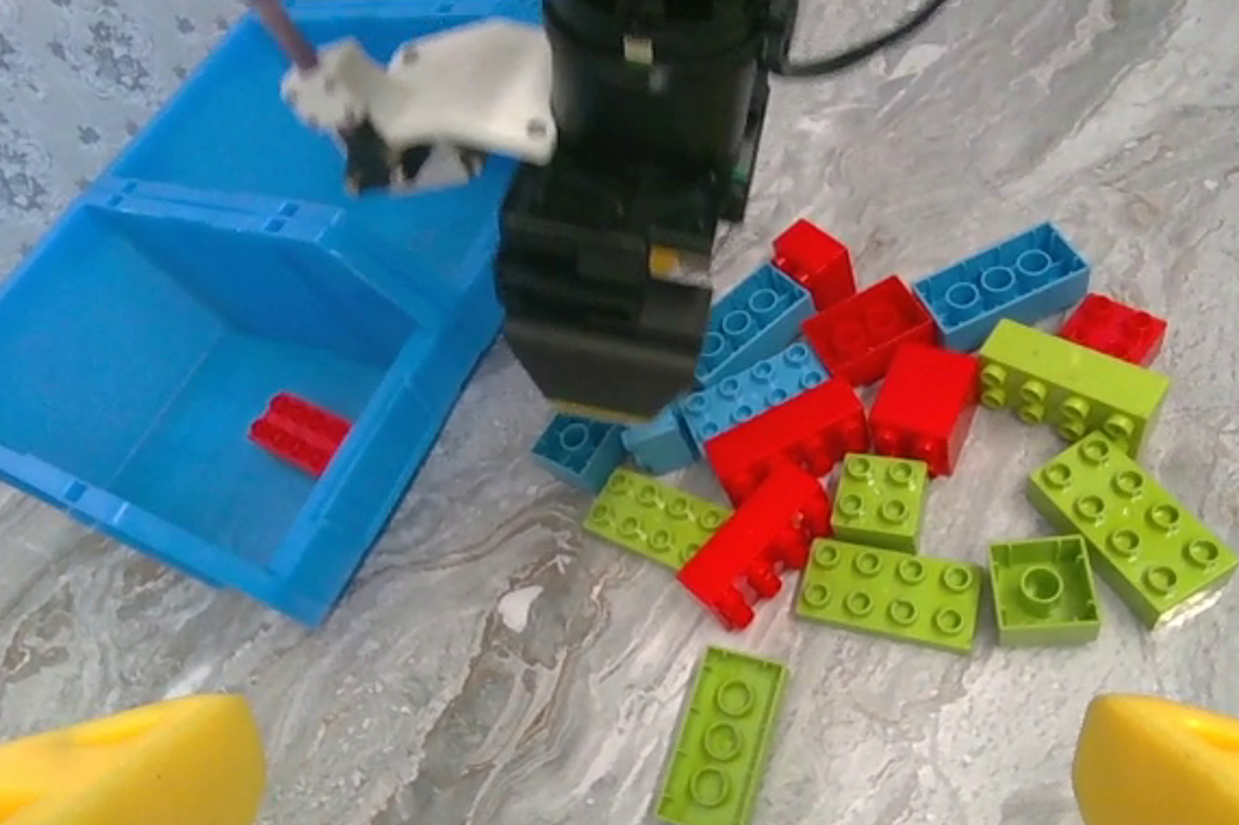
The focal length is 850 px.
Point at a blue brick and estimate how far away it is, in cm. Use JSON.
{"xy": [1029, 276], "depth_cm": 35.0}
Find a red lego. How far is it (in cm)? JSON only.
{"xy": [929, 396], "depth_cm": 32.7}
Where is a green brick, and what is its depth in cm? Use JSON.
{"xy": [717, 765], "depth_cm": 30.3}
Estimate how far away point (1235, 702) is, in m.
0.270
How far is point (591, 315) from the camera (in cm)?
25.1
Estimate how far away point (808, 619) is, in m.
0.324
